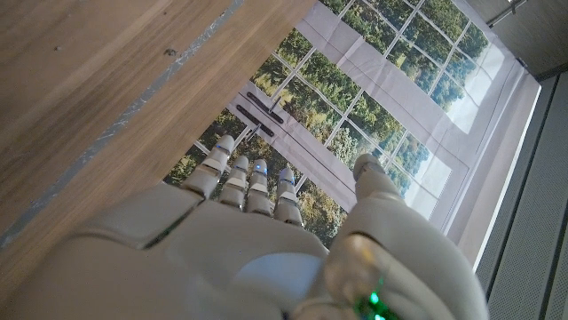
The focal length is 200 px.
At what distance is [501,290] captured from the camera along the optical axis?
1.066 meters

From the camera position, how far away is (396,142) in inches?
25.20

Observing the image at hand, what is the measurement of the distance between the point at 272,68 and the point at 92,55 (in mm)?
475

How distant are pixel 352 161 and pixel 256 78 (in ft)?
1.195

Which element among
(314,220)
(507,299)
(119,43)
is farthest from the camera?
(507,299)

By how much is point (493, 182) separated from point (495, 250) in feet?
2.516

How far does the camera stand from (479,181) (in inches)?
27.05

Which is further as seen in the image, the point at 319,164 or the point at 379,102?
the point at 379,102

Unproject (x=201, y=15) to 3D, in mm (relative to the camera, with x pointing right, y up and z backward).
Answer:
(-108, 176, -248)

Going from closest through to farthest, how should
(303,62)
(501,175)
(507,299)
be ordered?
(303,62) < (501,175) < (507,299)

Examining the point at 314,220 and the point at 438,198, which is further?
the point at 438,198

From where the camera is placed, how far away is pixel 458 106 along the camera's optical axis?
0.709 meters

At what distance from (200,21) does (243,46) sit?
162 millimetres

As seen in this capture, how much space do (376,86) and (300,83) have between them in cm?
26.4

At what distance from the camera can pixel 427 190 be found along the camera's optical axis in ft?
2.101

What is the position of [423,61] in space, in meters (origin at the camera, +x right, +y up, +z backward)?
(0.490, 0.350, -0.709)

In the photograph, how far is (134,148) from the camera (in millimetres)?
301

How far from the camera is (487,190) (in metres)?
0.684

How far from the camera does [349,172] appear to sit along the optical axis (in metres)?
0.591

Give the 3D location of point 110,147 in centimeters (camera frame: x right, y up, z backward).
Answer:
(-22.9, 2.4, -25.5)

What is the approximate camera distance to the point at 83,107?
19.0 cm

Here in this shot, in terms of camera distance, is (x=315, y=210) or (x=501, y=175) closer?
(x=315, y=210)

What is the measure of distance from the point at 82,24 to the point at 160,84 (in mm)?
115
